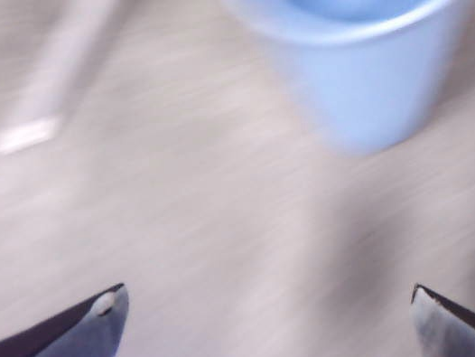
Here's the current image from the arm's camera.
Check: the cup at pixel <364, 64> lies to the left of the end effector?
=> Nope.
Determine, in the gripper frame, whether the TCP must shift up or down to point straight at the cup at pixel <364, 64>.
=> Up.
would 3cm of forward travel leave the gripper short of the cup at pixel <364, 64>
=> Yep.
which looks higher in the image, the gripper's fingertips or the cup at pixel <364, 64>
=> The cup at pixel <364, 64>.
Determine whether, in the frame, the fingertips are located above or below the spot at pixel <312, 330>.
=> Above.
